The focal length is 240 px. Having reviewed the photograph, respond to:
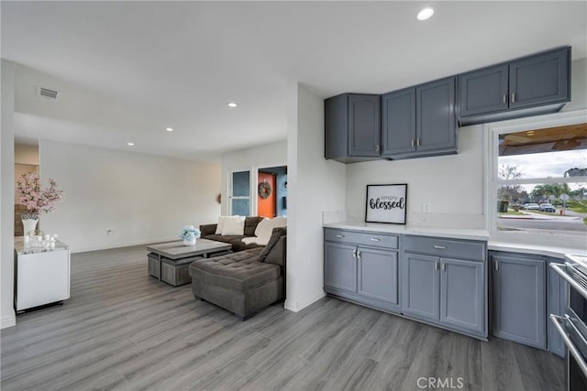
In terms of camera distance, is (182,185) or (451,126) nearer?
(451,126)

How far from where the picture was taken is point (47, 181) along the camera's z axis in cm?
520

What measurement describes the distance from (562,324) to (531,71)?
82.4 inches

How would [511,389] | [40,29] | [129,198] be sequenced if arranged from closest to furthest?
[511,389] → [40,29] → [129,198]

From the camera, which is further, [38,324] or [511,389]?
[38,324]

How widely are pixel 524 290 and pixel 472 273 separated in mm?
380

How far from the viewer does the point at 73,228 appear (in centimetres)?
561

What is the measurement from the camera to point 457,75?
2506 mm

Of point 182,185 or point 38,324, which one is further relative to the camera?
point 182,185

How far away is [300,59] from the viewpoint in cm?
230

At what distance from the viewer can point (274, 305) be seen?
9.48 ft

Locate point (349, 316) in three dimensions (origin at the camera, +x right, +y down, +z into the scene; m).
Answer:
(0.60, 1.30, 2.62)

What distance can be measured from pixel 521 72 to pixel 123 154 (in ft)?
25.4

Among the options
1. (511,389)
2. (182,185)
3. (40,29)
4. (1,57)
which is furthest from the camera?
(182,185)

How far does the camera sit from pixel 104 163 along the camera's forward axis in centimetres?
605

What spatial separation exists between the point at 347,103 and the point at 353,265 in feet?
6.40

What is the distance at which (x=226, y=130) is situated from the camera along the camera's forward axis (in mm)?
4609

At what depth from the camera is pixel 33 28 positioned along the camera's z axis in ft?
6.16

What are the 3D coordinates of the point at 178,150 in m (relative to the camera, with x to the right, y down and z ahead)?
(-3.01, -1.18, 6.40)

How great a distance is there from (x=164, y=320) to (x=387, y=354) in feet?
7.02

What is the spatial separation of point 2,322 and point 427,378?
3.71 meters

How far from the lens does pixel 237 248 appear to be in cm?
460

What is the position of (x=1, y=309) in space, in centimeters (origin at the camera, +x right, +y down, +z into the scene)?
(-274, 107, 229)
